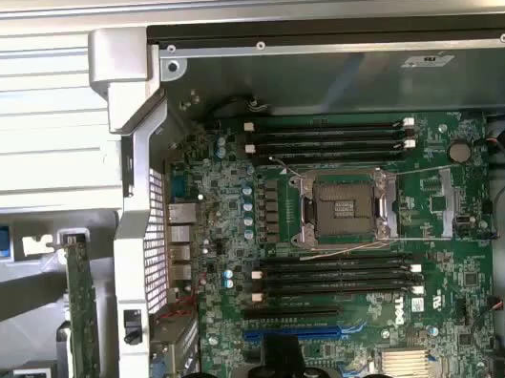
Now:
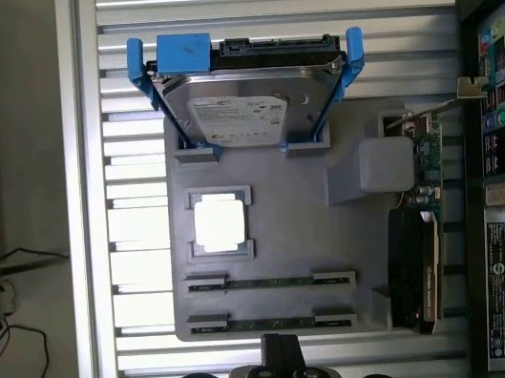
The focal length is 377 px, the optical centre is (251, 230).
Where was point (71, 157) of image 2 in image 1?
out of view
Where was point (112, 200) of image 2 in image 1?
out of view
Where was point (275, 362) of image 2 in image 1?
on the gripper
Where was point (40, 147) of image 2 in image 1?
out of view
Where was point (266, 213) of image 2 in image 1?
out of view
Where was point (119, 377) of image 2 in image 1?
out of view
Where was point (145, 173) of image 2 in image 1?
out of view
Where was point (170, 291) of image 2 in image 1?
out of view
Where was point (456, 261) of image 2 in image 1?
hidden
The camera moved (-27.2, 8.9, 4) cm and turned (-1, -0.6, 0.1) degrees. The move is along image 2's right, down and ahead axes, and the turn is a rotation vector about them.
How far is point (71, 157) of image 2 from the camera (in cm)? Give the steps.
Same point in image 1: out of view, so can't triangulate
Estimated depth ≈ 34.6 cm
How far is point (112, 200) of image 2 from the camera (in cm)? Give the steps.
Same point in image 1: out of view, so can't triangulate
Estimated depth ≈ 34.9 cm
